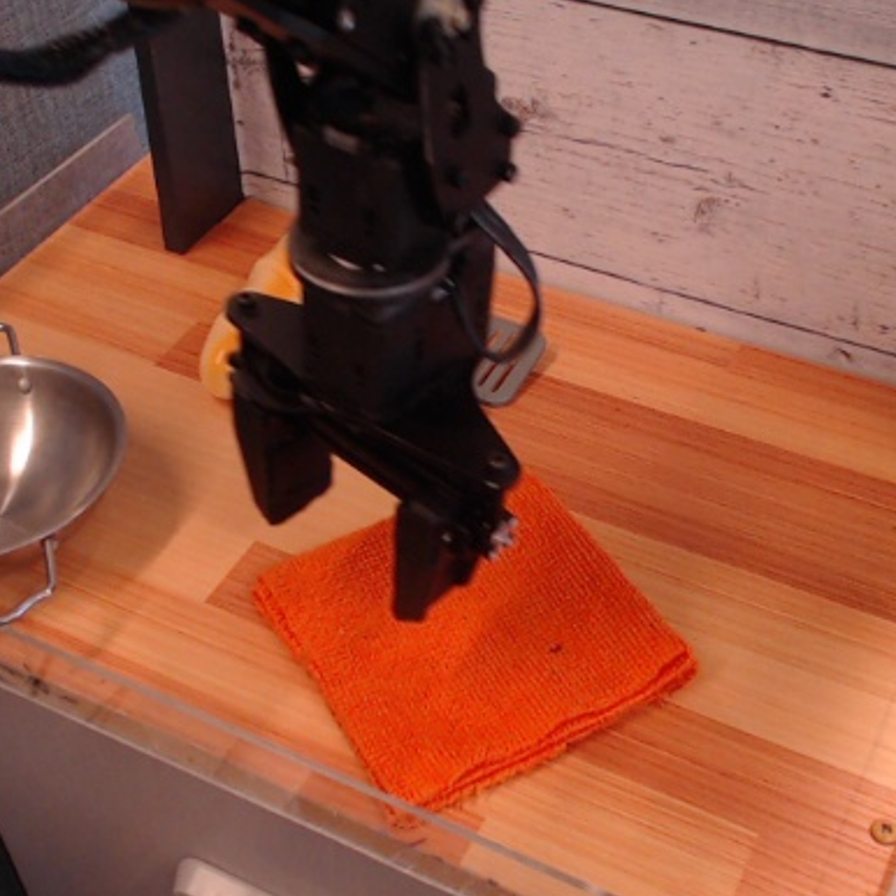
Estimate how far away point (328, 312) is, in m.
0.35
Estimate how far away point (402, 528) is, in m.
0.37
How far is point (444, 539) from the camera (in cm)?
36.7
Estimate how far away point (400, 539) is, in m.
0.38
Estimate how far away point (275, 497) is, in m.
0.42
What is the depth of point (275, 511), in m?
0.42
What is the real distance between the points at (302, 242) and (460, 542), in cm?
8.9
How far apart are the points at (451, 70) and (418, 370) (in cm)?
8.8
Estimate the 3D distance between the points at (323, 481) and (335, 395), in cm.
7.3
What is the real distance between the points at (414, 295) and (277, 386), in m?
0.07
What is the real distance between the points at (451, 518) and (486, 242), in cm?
7.1
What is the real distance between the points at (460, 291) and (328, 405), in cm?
4.5
